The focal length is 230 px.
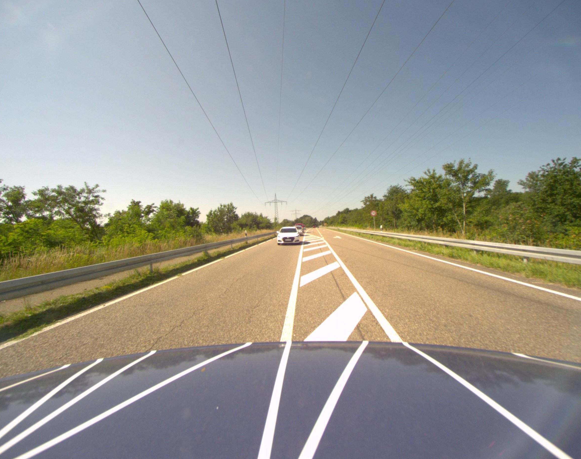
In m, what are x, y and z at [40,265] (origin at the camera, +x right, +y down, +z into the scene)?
(-8.43, 1.21, 7.59)

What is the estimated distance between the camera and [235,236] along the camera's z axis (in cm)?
2601

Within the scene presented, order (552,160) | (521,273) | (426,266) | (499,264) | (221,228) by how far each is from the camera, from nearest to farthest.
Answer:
(521,273), (499,264), (426,266), (552,160), (221,228)

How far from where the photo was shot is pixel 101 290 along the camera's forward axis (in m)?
6.45

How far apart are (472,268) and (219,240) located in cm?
1807

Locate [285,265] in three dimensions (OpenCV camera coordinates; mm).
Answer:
(-211, 1499, 9479)

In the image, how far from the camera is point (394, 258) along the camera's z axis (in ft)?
34.3

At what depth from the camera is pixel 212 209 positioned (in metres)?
47.6

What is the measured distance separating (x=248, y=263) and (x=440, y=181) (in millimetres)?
19627

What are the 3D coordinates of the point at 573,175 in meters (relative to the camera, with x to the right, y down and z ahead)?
(28.04, -5.31, 22.49)

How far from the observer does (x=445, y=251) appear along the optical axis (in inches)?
385

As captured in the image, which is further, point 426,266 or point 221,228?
point 221,228

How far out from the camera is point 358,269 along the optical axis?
26.3ft

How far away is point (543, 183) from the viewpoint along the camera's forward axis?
85.2ft

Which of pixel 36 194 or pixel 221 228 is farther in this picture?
pixel 221 228

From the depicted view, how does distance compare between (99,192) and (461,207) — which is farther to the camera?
(99,192)

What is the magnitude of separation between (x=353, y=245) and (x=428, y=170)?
10.8m

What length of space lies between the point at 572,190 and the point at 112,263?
3796 centimetres

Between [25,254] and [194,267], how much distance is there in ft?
22.8

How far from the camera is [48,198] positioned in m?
16.1

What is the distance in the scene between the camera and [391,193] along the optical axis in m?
55.8

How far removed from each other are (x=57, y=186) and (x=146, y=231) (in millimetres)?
9416

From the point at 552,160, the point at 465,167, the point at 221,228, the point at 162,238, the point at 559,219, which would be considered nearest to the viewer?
the point at 162,238
